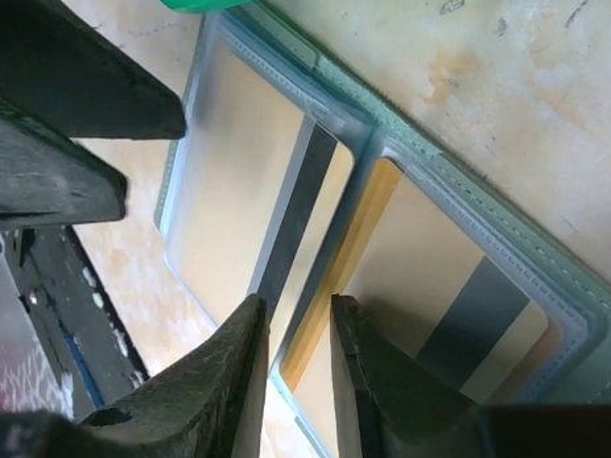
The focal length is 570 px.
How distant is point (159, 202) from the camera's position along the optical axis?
0.231 metres

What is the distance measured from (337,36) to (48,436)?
0.426ft

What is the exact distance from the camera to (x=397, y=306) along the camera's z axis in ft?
0.466

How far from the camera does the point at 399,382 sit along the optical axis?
0.089 meters

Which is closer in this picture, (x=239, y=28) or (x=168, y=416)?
(x=168, y=416)

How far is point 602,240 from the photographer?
10.3 centimetres

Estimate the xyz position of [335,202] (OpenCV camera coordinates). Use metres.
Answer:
(0.008, -0.007, 0.144)

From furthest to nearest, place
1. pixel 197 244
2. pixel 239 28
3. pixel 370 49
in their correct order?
pixel 197 244 > pixel 239 28 > pixel 370 49

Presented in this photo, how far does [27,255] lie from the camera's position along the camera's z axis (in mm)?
398

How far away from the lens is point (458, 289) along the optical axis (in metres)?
0.129

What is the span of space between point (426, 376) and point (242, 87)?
4.31 inches

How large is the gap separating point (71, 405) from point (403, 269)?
0.310 metres

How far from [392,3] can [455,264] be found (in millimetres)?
62

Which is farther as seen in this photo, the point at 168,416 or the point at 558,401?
the point at 558,401

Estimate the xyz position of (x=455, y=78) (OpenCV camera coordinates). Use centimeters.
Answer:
(3.2, -3.2, 12.1)

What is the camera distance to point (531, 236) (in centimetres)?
11.3

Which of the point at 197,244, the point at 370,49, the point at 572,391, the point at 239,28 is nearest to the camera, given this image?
the point at 572,391

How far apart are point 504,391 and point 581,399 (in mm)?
17

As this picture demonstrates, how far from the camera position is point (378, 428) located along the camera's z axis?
7.4 centimetres

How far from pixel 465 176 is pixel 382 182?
2.1 centimetres

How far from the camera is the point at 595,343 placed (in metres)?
0.106

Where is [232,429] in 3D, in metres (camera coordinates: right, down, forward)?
(-0.012, 0.032, 0.091)

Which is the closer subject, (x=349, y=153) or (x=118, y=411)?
(x=118, y=411)
